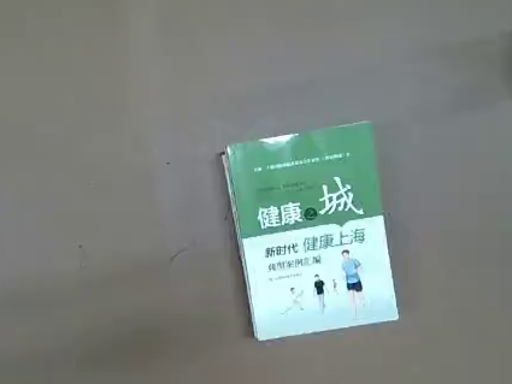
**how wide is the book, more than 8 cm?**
yep

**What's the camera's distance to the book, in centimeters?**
55.5 cm

